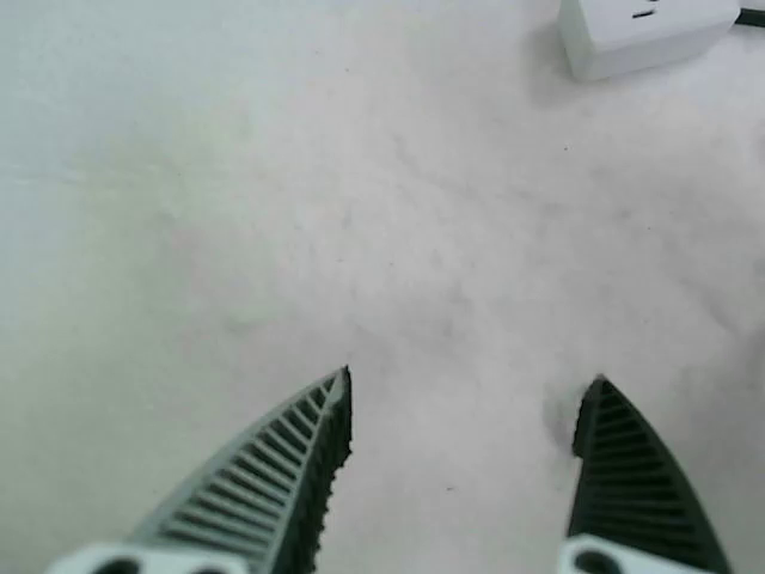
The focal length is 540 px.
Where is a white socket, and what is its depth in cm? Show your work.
Location: (647, 31)
Opposite edges: (562, 40), (716, 40)
Span in pixels = 716 - 562 = 154 px
Actual span ≈ 4.9 cm
Distance from the camera = focal length × actual span / span in pixels = 540 × 4.9 / 154 = 17.2 cm
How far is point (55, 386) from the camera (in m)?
0.197
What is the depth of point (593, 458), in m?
0.099
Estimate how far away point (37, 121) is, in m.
0.218
